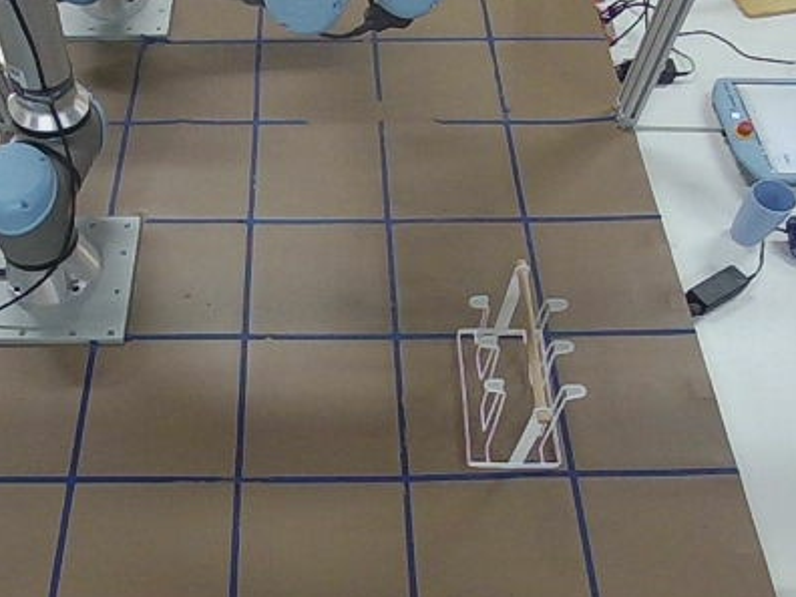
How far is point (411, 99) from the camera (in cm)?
144.7
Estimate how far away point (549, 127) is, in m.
1.401
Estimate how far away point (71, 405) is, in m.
1.122
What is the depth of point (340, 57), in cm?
151.1
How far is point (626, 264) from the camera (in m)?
1.246
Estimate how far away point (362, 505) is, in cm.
104.1
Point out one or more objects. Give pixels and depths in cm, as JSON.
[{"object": "white wire cup rack", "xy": [513, 403], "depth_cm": 111.3}, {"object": "black power adapter", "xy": [722, 284], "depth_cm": 129.1}, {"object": "blue cup on desk", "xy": [768, 202], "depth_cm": 130.3}]
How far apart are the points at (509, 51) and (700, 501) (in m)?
0.976
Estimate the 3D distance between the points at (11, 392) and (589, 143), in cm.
111.0
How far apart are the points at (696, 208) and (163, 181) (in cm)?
99.7
